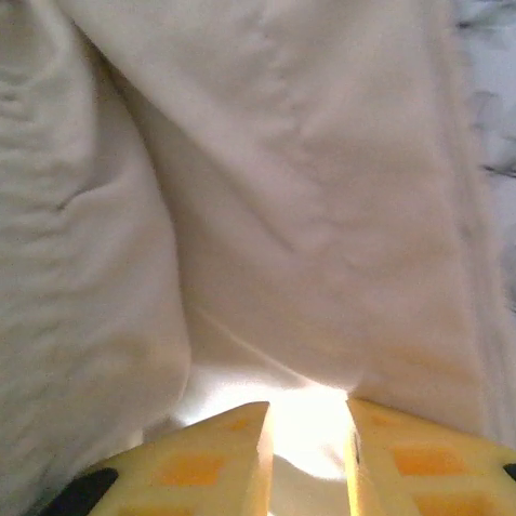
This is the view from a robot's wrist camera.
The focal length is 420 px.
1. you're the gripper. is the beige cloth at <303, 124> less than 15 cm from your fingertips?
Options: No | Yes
Yes
